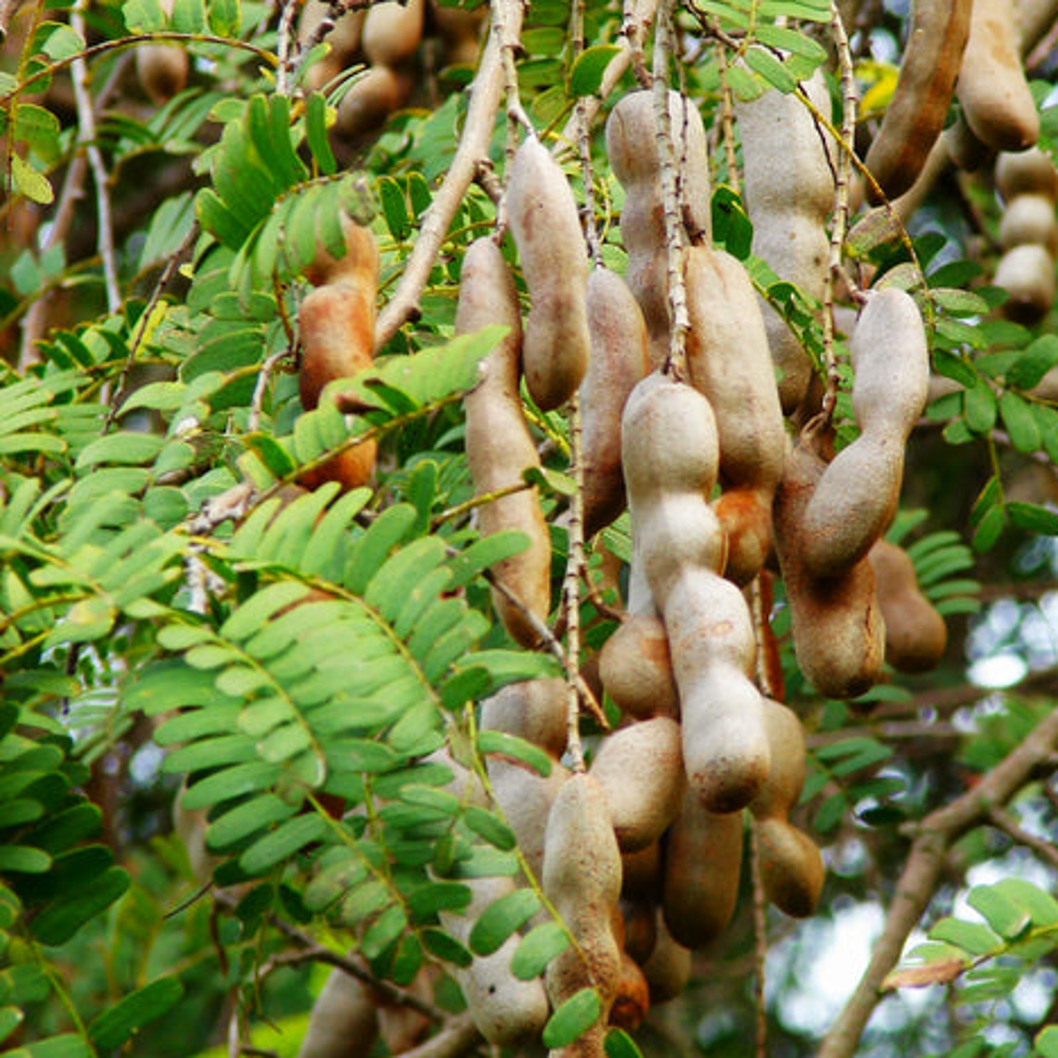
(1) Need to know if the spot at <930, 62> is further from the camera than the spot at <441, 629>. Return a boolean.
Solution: True
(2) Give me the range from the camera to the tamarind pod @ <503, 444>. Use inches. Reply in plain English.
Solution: That's 32.0 inches.
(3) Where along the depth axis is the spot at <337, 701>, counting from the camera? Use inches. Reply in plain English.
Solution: Approximately 29.6 inches.
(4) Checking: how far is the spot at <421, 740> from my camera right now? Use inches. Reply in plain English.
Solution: Close to 29.9 inches.
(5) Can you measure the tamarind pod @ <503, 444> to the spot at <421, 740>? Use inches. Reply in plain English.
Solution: ~3.7 inches
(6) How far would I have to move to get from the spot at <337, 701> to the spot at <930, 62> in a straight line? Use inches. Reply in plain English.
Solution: Somewhere around 14.1 inches.
